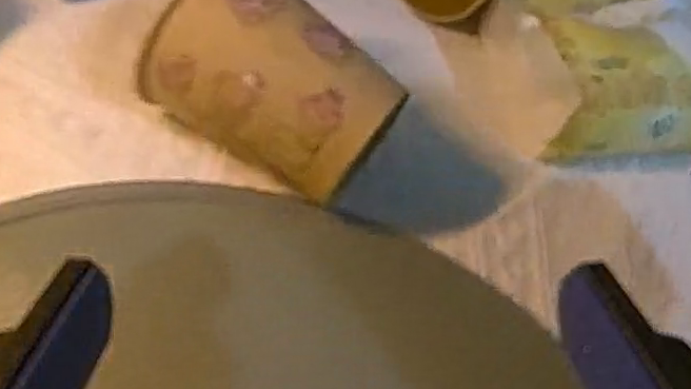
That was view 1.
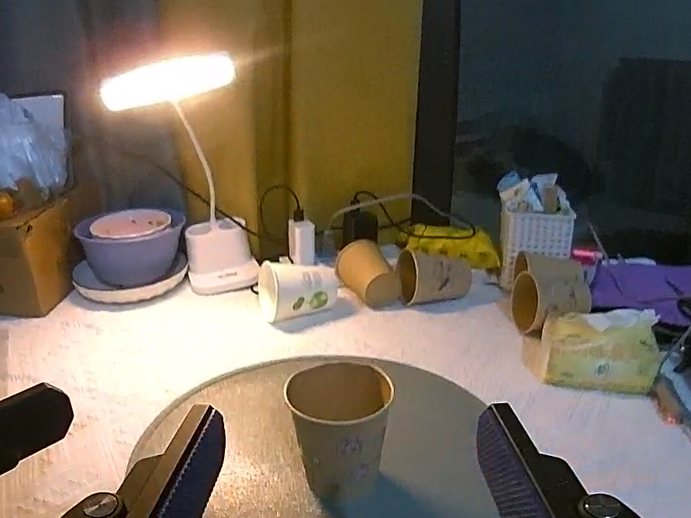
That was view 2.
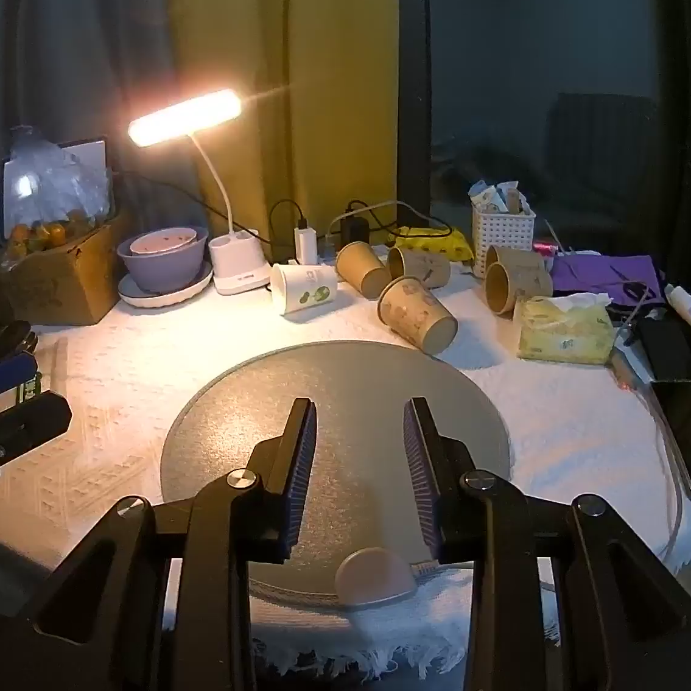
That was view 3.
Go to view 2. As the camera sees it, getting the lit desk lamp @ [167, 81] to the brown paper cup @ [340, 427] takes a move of 20 centimetres to the right, 31 centimetres down and 19 centimetres back.
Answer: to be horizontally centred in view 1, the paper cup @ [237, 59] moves right.
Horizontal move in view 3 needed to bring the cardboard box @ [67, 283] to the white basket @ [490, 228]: right.
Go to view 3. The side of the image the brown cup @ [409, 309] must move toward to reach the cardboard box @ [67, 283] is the left.
